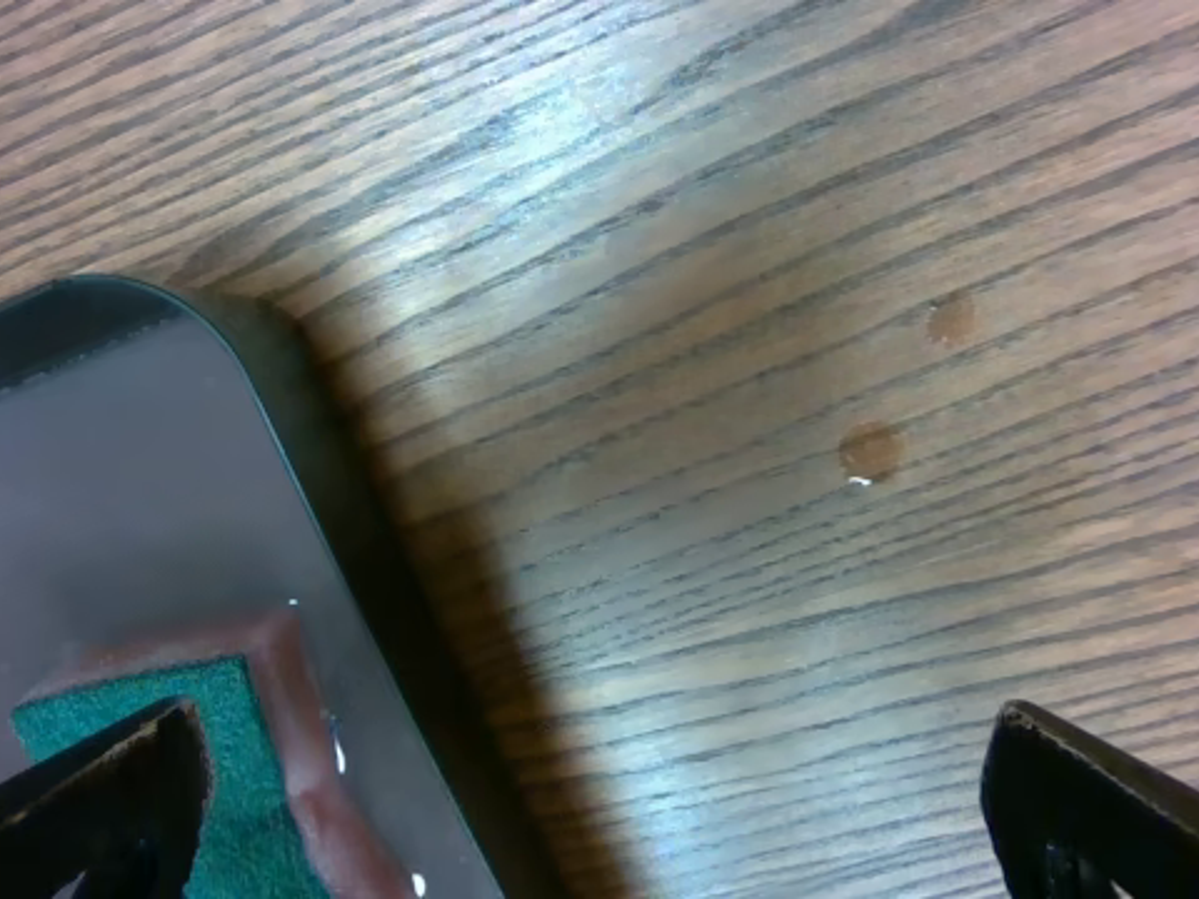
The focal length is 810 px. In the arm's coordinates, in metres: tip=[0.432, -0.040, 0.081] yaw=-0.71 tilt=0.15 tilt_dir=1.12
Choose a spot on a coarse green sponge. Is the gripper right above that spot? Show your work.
Coarse green sponge: pixel (253, 862)
Where the gripper would land: (609, 499)
Gap right in the picture: about -0.075 m
Gap up in the picture: about -0.075 m
Picture right, in the arm's axes = (cos(yaw), sin(yaw)) = (cos(-0.71), sin(-0.71)) = (0.758, -0.652)
Picture up, in the arm's axes = (-sin(yaw), cos(yaw)) = (0.652, 0.758)
Move = gap right * picture right + gap up * picture up = -0.075 * (0.758, -0.652) + (-0.075) * (0.652, 0.758) = (-0.106, -0.008) m
Goal = tip + move = (0.432, -0.040) + (-0.106, -0.008) = (0.326, -0.048) m
Distance to move = sqrt((-0.106)^2 + (-0.008)^2) = 0.106 m
Lined up (within 0.02 m)? 0.106 >= 0.02, so no
